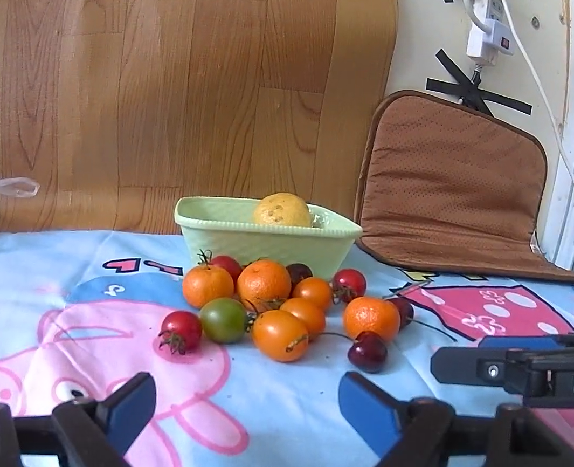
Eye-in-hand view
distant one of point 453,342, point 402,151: Point 402,151
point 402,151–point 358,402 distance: 48.7 cm
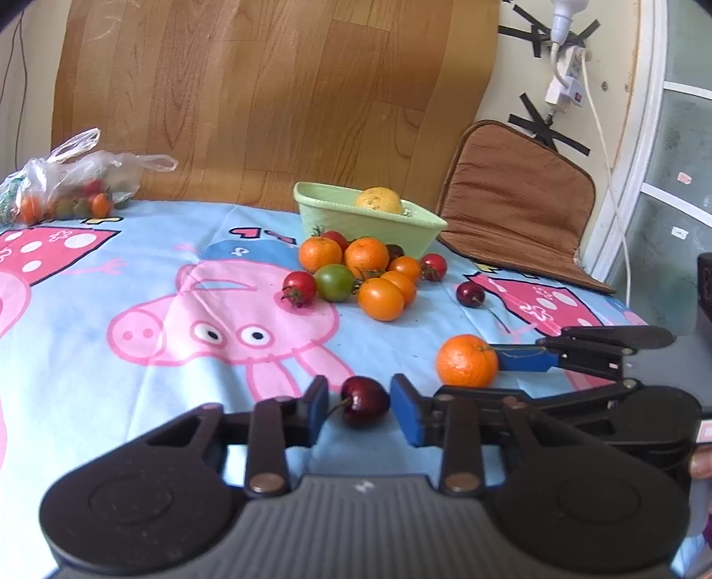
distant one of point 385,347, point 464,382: Point 385,347
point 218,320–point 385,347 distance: 11.1 cm
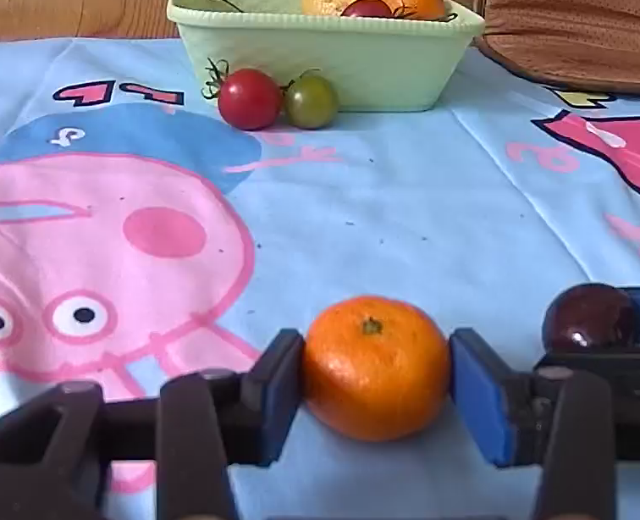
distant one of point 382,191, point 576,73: Point 576,73
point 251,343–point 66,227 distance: 9.2 cm
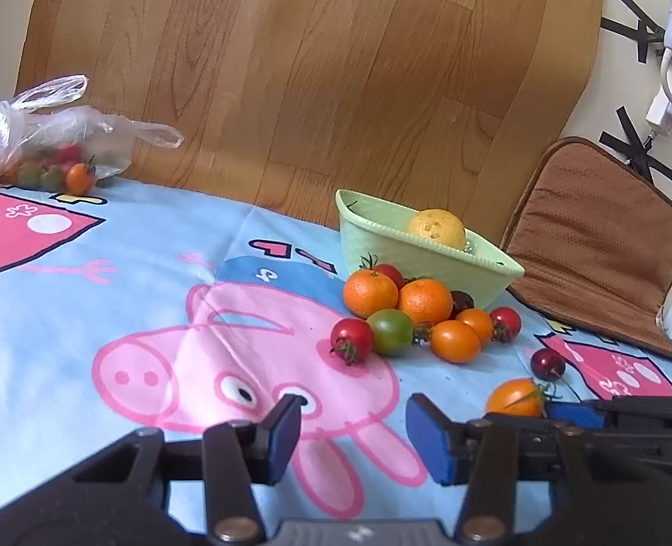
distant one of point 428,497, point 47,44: Point 47,44
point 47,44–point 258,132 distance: 35.0 cm
